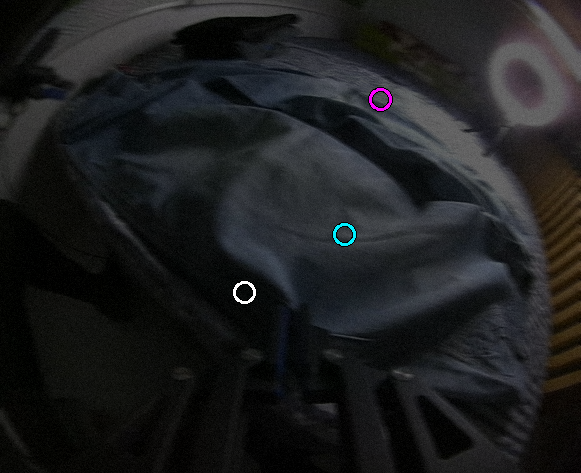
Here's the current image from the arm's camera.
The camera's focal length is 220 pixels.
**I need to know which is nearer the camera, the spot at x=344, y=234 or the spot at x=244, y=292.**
the spot at x=244, y=292

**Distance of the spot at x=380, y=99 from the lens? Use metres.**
about 0.421 meters

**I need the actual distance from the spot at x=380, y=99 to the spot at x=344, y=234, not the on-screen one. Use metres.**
about 0.479 meters

